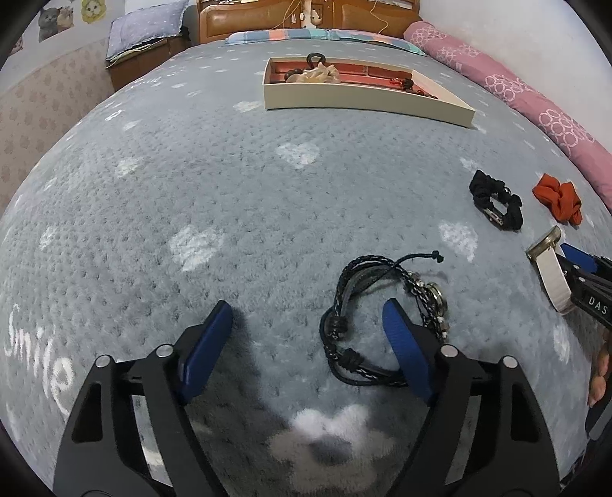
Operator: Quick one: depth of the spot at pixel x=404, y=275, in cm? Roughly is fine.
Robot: about 12 cm
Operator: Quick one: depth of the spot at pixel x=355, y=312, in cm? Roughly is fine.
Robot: about 12 cm
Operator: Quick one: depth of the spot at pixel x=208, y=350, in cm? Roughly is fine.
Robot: about 8 cm
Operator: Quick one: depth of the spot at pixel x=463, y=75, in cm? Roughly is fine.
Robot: about 80 cm
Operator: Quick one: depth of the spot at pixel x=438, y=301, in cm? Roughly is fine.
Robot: about 10 cm
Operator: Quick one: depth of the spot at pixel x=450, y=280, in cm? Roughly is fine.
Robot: about 13 cm
